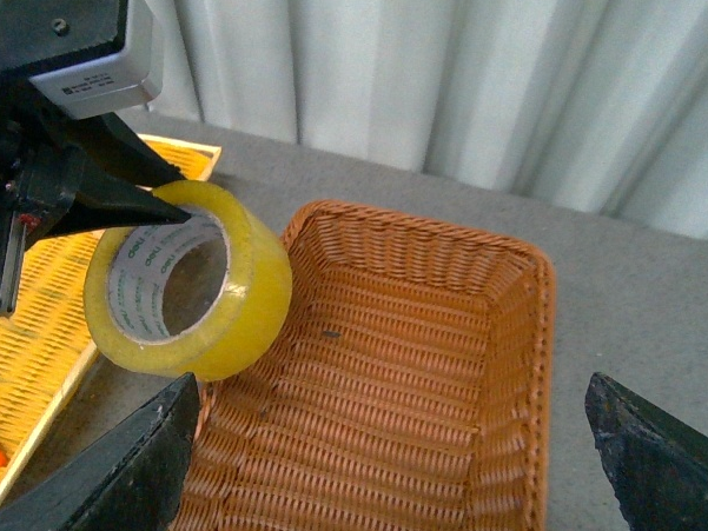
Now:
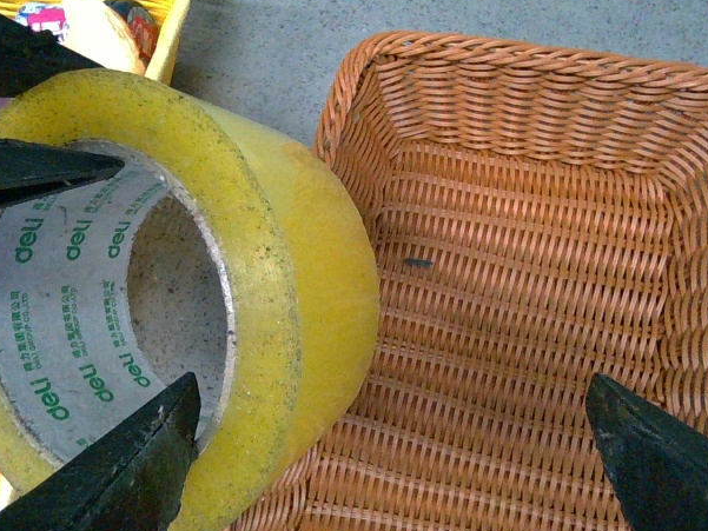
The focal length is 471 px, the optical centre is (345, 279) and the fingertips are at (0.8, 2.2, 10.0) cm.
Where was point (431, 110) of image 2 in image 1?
[349, 246]
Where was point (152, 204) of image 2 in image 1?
[188, 250]
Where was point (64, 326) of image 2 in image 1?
[135, 295]
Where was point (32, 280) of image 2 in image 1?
[130, 267]
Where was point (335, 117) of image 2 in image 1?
[287, 240]
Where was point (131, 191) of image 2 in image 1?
[182, 238]
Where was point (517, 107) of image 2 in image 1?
[399, 248]
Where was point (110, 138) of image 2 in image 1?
[192, 202]
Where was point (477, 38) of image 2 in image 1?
[374, 207]
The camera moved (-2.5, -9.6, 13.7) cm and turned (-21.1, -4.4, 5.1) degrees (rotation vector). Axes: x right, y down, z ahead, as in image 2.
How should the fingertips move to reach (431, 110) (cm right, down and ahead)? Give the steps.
Match in image 1: (349, 246)
Lens distortion: small
Corrected for the turn = (349, 246) rotated by (21.1, 4.4, -5.1) degrees = (376, 56)
Parallax in x = 376 - 431 = -55 px
Pixels from centre = 376 - 345 = 31 px
Depth = (focal length × move right - pixels from centre × move ahead) / parallax = (471 × (-2.5) - 31 × 13.7) / (-55) = (-1177.5 - 424.7) / (-55) = -1602.2 / (-55) = 29.1 cm
Right of the camera ≈ 5.3 cm
Down from the camera ≈ -10.6 cm
From the fingertips = (right, down, depth) - fingertips = (5.3, -10.6, 29.1) - (0.8, 2.2, 10.0) = (4.5, -12.8, 19.1) cm
Is that point where the fingertips would close? no
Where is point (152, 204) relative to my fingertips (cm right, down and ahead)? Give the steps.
Match in image 1: (188, 250)
Lens distortion: small
Corrected for the turn = (188, 250) rotated by (21.1, 4.4, -5.1) degrees = (205, 81)
Parallax in y = 81 - 204 = -123 px
Pixels from centre = 81 - 279 = -198 px
Depth = (focal length × move down - pixels from centre × move ahead) / parallax = (471 × (-9.6) - (-198) × 13.7) / (-123) = (-4521.6 - (-2712.6)) / (-123) = -1809 / (-123) = 14.7 cm
Right of the camera = (x - centre x) × depth / focal length = (152 - 345) × 14.7 / 471 = -6.0 cm
Down from the camera = (y - centre y) × depth / focal length = (204 - 279) × 14.7 / 471 = -2.3 cm
From the fingertips = (right, down, depth) - fingertips = (-6.0, -2.3, 14.7) - (0.8, 2.2, 10.0) = (-6.8, -4.5, 4.7) cm
Is that point where the fingertips would close? no
